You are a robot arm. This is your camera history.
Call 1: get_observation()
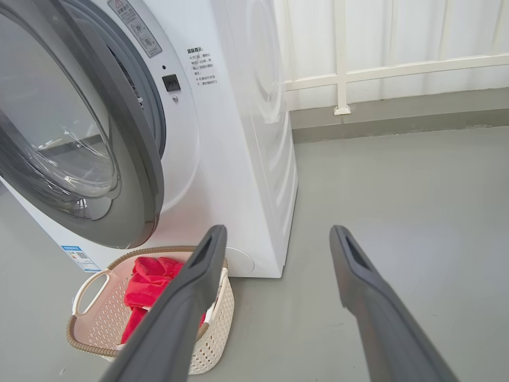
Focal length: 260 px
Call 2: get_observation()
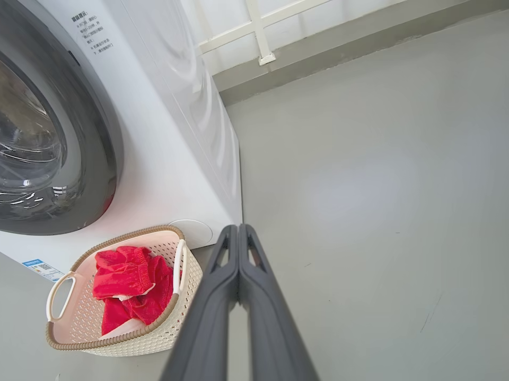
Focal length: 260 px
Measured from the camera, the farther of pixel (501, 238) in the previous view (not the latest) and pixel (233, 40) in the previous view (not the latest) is pixel (501, 238) in the previous view (not the latest).
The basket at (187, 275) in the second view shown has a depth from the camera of 18.0 inches.
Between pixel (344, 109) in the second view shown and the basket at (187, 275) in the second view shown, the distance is 27.3 inches.
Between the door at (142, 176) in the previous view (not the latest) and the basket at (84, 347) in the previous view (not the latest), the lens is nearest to the door.
